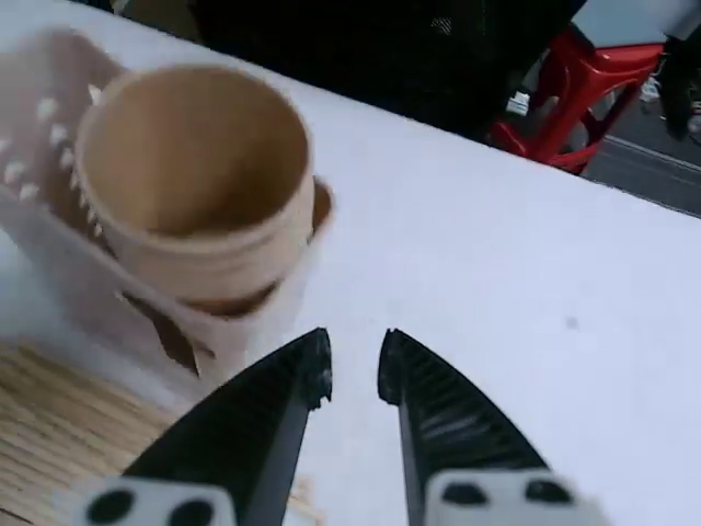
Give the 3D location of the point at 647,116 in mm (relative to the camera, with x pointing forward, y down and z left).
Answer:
(1615, -478, -929)

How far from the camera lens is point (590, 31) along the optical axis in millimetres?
1060

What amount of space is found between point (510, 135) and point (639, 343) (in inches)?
38.56

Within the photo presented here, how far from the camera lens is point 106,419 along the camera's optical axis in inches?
10.87

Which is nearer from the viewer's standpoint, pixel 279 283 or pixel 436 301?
pixel 279 283

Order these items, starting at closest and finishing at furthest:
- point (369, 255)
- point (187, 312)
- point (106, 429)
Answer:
point (187, 312) → point (106, 429) → point (369, 255)

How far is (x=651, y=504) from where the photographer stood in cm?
32.1

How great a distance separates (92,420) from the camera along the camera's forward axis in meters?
0.274

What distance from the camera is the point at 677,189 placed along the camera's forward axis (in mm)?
1477

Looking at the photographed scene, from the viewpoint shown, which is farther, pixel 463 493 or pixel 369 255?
pixel 369 255

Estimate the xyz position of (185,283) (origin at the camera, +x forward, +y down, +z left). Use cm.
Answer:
(16.9, 0.7, 6.0)

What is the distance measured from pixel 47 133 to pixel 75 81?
2.9 centimetres

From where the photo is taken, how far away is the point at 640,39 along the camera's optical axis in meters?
1.077

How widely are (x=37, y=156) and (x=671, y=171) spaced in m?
1.694

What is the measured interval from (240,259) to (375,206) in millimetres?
235

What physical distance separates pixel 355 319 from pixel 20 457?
0.665 feet

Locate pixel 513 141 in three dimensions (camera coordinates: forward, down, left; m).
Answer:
(1.260, -0.309, -0.383)

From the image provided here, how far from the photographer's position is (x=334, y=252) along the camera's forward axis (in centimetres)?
36.0

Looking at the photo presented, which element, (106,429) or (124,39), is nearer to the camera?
(106,429)

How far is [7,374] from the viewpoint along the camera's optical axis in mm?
275

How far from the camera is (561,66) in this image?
111.6 cm

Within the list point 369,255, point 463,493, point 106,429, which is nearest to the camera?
point 463,493

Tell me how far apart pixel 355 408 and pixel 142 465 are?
239mm
